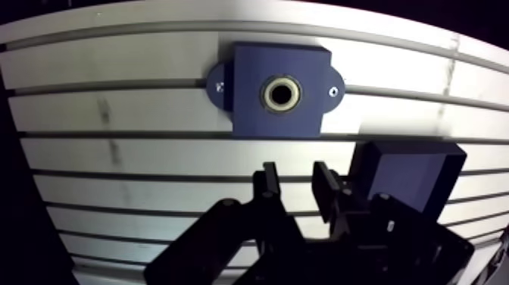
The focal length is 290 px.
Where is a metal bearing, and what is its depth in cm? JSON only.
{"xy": [282, 91], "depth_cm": 22.3}
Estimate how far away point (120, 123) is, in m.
0.255
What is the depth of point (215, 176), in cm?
29.8
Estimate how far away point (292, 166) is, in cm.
28.8
